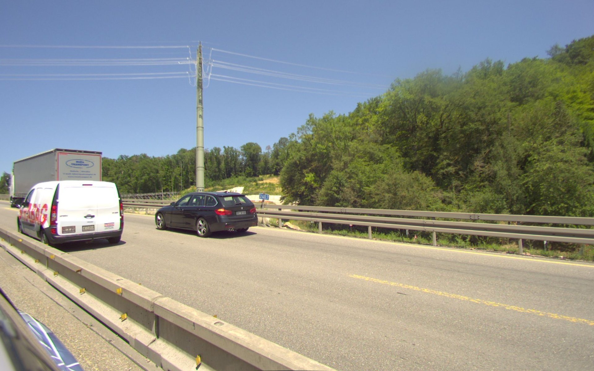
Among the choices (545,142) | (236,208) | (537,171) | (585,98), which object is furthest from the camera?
(585,98)

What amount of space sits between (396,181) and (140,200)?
39231 mm

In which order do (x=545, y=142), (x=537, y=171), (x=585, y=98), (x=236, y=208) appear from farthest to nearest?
(x=585, y=98) → (x=537, y=171) → (x=545, y=142) → (x=236, y=208)

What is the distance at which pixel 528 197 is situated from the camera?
135 feet

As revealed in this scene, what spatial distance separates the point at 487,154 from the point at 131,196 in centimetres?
5277

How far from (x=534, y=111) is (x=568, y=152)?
388 inches

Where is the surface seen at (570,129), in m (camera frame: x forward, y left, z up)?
(39.35, -35.47, 6.88)

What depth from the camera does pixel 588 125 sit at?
38431 mm

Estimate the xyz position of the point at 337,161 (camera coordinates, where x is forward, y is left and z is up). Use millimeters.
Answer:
(57409, -8444, 4141)

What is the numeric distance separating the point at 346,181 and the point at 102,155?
127ft

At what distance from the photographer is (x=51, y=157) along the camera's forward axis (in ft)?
64.8

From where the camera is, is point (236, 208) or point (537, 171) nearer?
point (236, 208)

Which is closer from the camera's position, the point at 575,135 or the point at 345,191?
the point at 575,135

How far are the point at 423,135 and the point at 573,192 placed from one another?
23329 millimetres

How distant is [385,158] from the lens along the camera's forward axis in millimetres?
51569

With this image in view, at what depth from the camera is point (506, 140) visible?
3761cm

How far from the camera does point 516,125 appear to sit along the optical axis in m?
41.2

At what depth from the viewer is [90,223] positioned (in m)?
6.54

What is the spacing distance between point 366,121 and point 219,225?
210 ft

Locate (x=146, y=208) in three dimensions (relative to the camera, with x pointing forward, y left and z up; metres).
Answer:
(7.52, 3.54, -0.58)

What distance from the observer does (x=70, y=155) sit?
1850 centimetres

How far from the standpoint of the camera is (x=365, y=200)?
45.9 meters

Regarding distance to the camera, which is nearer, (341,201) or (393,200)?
(393,200)
